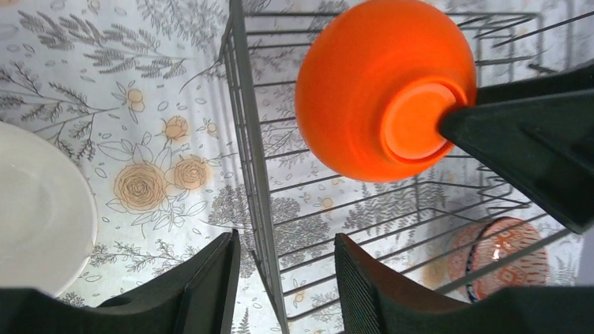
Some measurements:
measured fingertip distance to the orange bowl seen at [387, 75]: 9.3 centimetres
